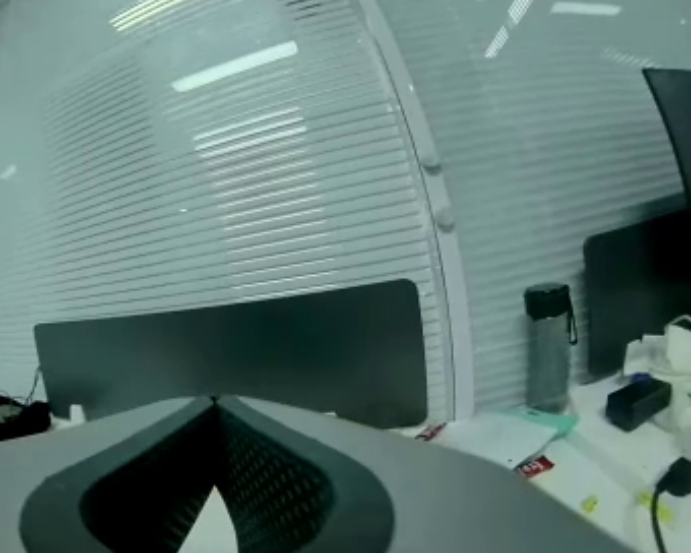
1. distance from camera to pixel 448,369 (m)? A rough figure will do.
0.52m.
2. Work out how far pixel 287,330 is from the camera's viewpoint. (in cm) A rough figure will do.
47cm.
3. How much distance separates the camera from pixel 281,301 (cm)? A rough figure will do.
47cm.
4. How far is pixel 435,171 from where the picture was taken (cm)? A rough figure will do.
50cm.
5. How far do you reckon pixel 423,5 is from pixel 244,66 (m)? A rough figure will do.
0.36m.
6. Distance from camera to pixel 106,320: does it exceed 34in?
No.
